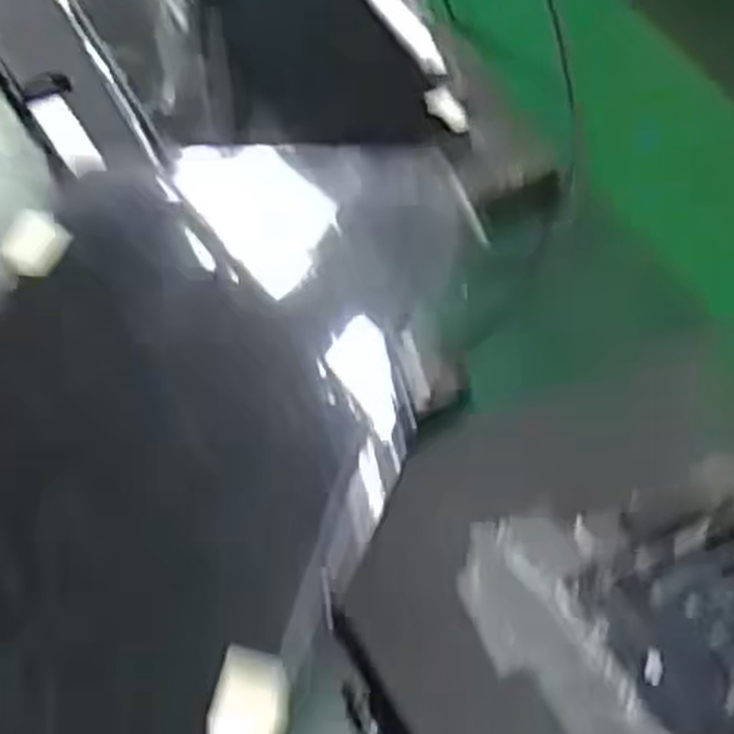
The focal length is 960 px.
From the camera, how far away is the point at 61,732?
0.24 metres

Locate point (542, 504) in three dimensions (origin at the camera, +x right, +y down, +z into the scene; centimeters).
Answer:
(8.1, 6.8, 45.6)

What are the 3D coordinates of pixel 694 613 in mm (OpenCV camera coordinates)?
(145, 113, 432)

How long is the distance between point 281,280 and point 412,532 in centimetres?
32.4

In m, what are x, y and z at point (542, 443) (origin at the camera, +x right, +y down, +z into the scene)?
(0.084, 0.041, 0.477)

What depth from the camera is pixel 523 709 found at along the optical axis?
0.40 meters

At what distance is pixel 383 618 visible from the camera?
1.374ft

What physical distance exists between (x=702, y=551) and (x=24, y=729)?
1.052 feet

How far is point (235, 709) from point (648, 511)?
0.902 feet

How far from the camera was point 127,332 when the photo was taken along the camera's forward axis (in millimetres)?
339

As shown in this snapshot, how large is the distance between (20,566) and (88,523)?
24mm

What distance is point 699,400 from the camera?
508 mm

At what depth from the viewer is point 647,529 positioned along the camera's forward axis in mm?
453

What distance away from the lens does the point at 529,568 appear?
43.7cm

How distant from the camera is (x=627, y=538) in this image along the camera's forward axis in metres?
0.45

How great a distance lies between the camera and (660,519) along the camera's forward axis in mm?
455
